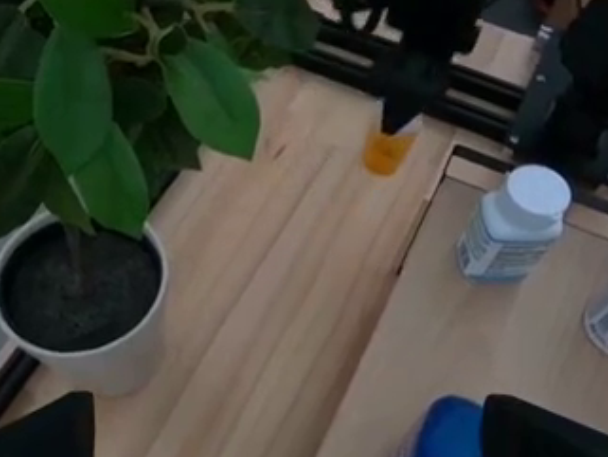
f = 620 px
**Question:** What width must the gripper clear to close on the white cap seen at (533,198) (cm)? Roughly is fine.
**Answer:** ~4 centimeters

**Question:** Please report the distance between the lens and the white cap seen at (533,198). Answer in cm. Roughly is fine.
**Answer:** ~38 centimeters

